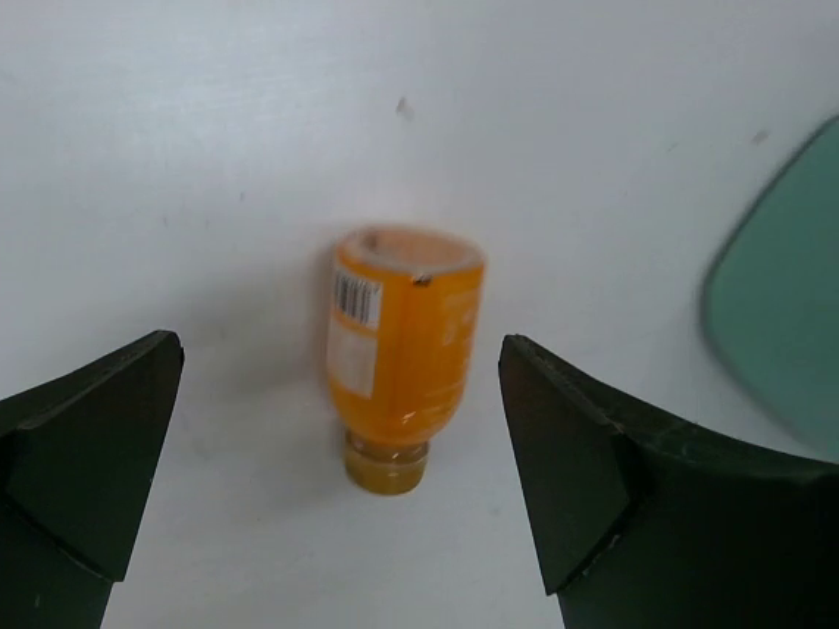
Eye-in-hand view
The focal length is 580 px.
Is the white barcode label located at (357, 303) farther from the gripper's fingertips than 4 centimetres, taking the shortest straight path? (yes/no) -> yes
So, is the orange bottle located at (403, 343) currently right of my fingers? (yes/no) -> yes
